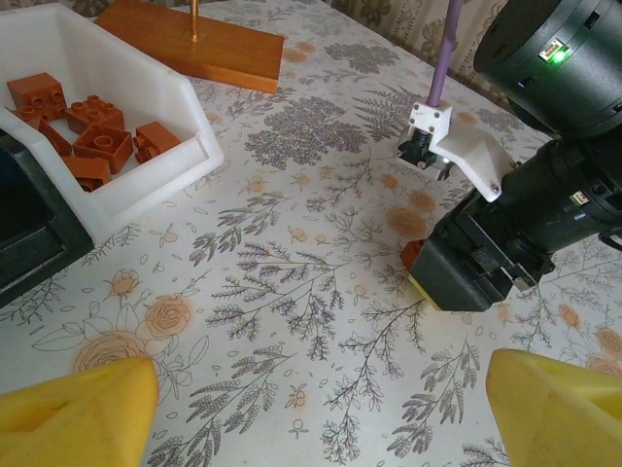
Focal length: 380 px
**Question:** How much distance separates the camera from pixel (206, 287)? A rough figure will do. Use a full sentence.
**Answer:** Looking through the camera, pixel (206, 287) is about 26 centimetres away.

**Question:** What's the depth to pixel (397, 402)? A rough figure will do. Use a full sentence.
**Answer:** As far as I can tell, pixel (397, 402) is 24 centimetres from the camera.

**Question:** Which is farther from the spot the photo was taken from, pixel (234, 153) or pixel (145, 218)? Use a full sentence.
**Answer:** Of pixel (234, 153) and pixel (145, 218), the one farther from the camera is pixel (234, 153).

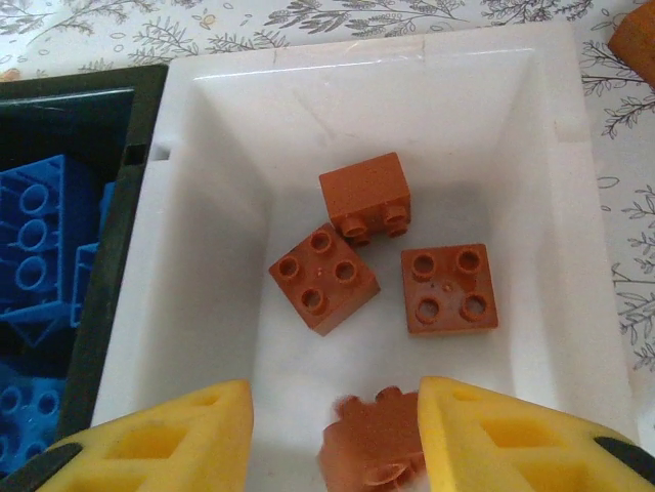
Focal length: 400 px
**Question:** How much distance separates the camera from pixel (298, 97)? A rough figure will do. Use a full sentence.
**Answer:** Looking through the camera, pixel (298, 97) is about 13 centimetres away.

**Question:** What's the depth to pixel (222, 336)? A rough figure will do. Use a full sentence.
**Answer:** As far as I can tell, pixel (222, 336) is 14 centimetres from the camera.

**Question:** Which is farther from the spot the photo was taken from, pixel (443, 372) or pixel (509, 127)? Use a full sentence.
**Answer:** Of pixel (443, 372) and pixel (509, 127), the one farther from the camera is pixel (443, 372).

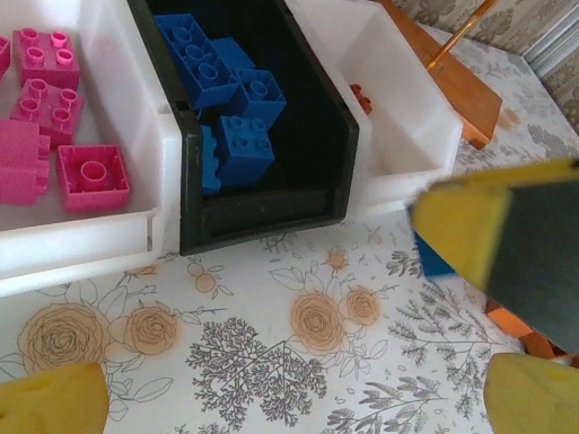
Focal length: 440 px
**Question:** How much distance separates the camera from pixel (177, 317)? A rough figure will do. Use a full sentence.
**Answer:** Looking through the camera, pixel (177, 317) is about 24 centimetres away.

**Question:** What's the depth to pixel (212, 115)? A rough figure will do. Use a full sentence.
**Answer:** As far as I can tell, pixel (212, 115) is 31 centimetres from the camera.

**Question:** Which is farther from the spot the photo was taken from, pixel (203, 220) or pixel (492, 250)? Use a full sentence.
**Answer:** Of pixel (203, 220) and pixel (492, 250), the one farther from the camera is pixel (203, 220).

